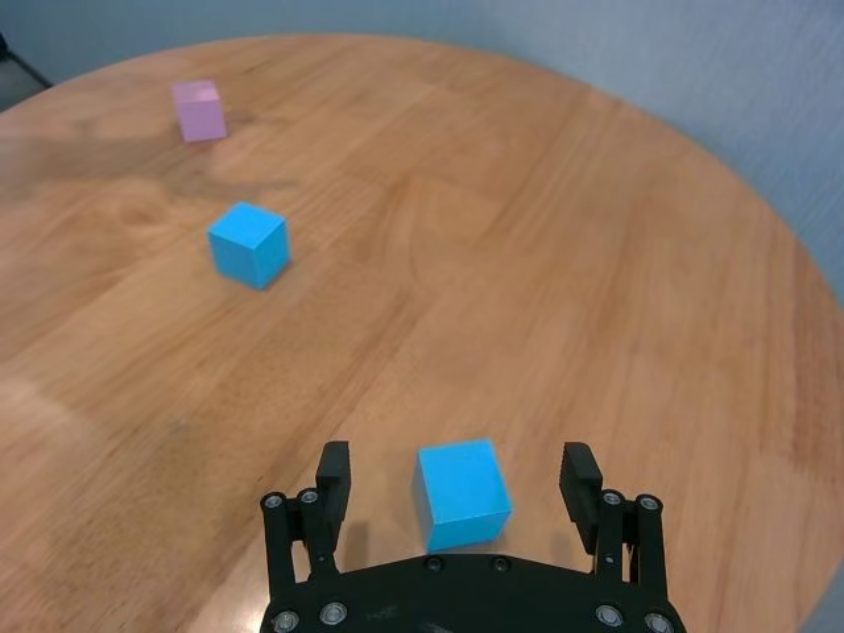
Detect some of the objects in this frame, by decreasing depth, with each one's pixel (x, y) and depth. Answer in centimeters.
1. purple cube: [199, 107], 36.3 cm
2. blue cube: [248, 244], 26.8 cm
3. blue cube: [460, 492], 19.2 cm

